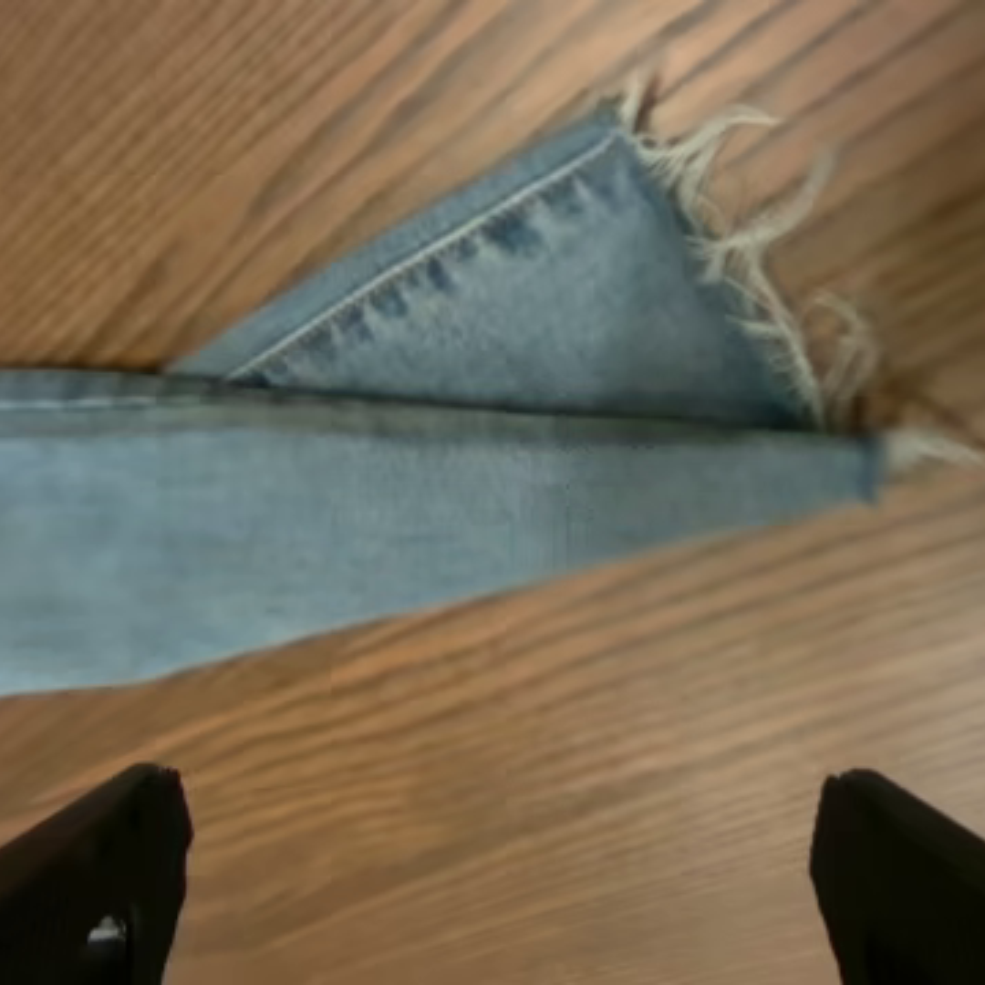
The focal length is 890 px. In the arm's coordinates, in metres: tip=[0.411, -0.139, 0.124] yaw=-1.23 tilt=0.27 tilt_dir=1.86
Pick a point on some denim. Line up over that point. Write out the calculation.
Denim: pixel (491, 414)
Spot straight below the gripper: (649, 419)
Offset right in the image ≈ -0.041 m
Offset up in the image ≈ -0.004 m
Image right, in the arm's axes = (cos(yaw), sin(yaw)) = (cos(-1.23), sin(-1.23)) = (0.334, -0.942)
Image up, in the arm's axes = (-sin(yaw), cos(yaw)) = (0.942, 0.334)
Move = offset right * image right + offset up * image up = -0.041 * (0.334, -0.942) + (-0.004) * (0.942, 0.334) = (-0.017, 0.037) m
Target = tip + move = (0.411, -0.139) + (-0.017, 0.037) = (0.394, -0.102) m
Distance to move = sqrt((-0.017)^2 + 0.037^2) = 0.041 m
Lined up to begin with (within 0.02 m)? 0.041 >= 0.02, so no
